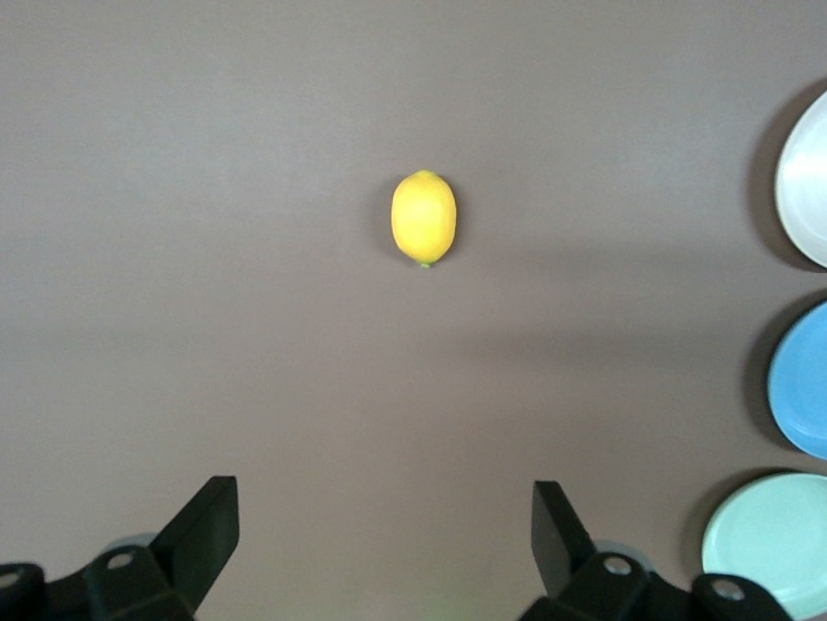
How far do the fingertips need to slide left or right to match up with the lemon in m? Answer in a sentence. Answer: Seen from the wrist camera, the lemon is offset from the fingertips by 0.015 metres right.
quick one: wrist camera frame, up or down for the fingers to point at the lemon
Answer in a sentence. Answer: Per the wrist feed, pointing the jaws at the lemon needs a move up.
How far must I push the gripper forward so the fingertips line up with the lemon in m? Answer in a sentence. Answer: Counting only the direction the gripper points, the lemon is ahead of the jaw tips by 0.300 metres.
